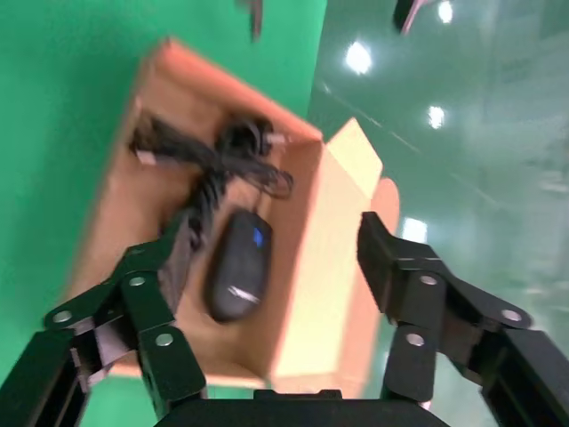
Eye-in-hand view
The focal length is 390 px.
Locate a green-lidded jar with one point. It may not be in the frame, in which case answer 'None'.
None
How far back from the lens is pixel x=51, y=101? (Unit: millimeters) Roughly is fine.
about 278 mm
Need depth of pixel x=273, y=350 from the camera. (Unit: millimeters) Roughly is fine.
about 358 mm
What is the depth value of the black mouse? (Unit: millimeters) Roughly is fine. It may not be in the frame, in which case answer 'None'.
about 361 mm
